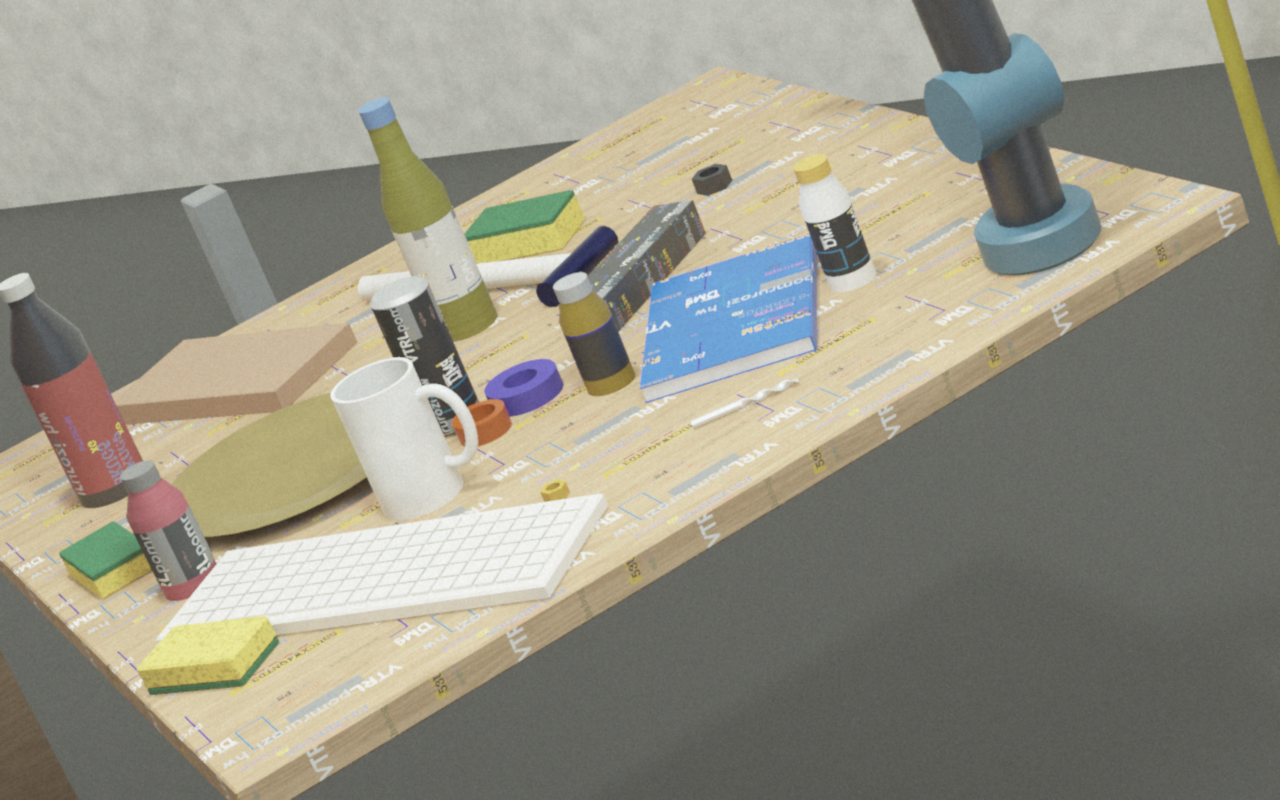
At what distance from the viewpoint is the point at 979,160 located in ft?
7.79

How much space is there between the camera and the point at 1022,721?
133.02 inches

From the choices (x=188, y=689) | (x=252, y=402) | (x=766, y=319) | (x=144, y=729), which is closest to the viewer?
(x=188, y=689)

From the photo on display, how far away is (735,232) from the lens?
2714 millimetres

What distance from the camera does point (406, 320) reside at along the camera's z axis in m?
2.48

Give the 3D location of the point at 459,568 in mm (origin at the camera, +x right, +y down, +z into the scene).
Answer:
(-138, 129, 2251)

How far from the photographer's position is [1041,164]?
238.1 centimetres

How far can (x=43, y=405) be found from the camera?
2.63 m

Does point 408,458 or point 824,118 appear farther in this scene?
point 824,118

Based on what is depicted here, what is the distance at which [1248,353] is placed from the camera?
3.98 m

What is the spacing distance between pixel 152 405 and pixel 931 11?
0.90 metres

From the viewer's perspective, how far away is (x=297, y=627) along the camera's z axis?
7.504 feet

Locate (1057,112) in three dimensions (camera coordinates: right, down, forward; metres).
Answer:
(0.337, -0.232, 2.379)

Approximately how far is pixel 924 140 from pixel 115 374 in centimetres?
308.1

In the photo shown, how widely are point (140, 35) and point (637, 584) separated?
4326 mm

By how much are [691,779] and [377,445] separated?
1.25 m

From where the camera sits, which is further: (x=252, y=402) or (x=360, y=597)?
(x=252, y=402)
